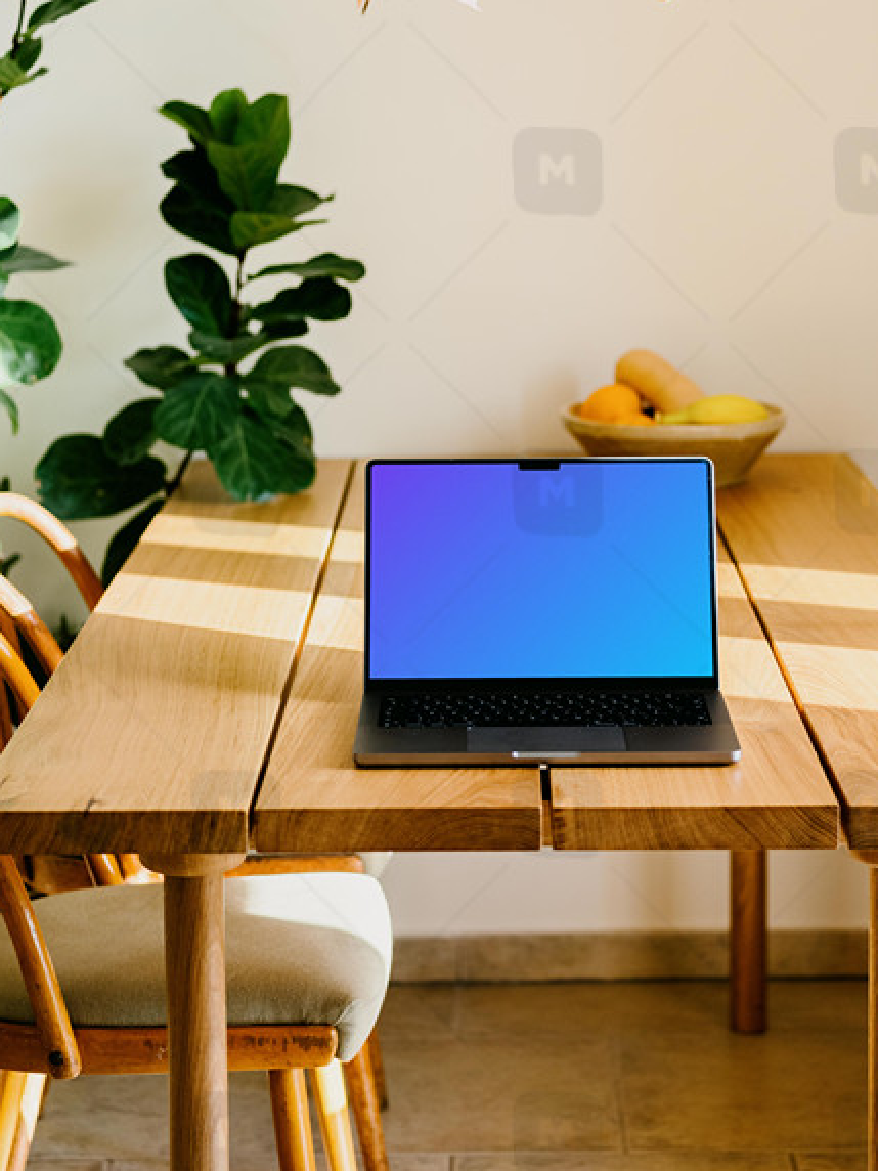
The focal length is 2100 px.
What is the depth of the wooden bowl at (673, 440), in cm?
268.9
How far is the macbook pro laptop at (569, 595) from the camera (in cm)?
191.9
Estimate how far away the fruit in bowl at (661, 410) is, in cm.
274.2
